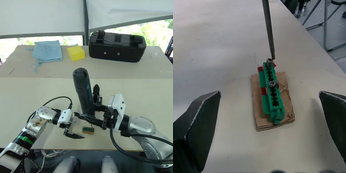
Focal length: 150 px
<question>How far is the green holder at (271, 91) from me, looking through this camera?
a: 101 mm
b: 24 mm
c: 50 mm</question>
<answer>a: 101 mm</answer>
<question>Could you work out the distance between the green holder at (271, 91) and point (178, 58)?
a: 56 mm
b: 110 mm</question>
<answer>b: 110 mm</answer>
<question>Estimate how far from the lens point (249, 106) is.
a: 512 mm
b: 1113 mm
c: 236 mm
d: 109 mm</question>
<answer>d: 109 mm</answer>
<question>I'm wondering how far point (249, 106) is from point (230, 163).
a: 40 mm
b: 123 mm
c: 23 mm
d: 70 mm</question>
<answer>a: 40 mm</answer>
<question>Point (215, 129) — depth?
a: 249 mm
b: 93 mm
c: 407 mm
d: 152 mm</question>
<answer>b: 93 mm</answer>
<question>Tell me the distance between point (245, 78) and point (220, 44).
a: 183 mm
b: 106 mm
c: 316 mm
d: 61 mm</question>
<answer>d: 61 mm</answer>
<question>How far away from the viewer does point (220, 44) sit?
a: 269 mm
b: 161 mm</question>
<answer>b: 161 mm</answer>
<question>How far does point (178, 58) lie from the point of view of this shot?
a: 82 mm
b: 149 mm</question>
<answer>b: 149 mm</answer>
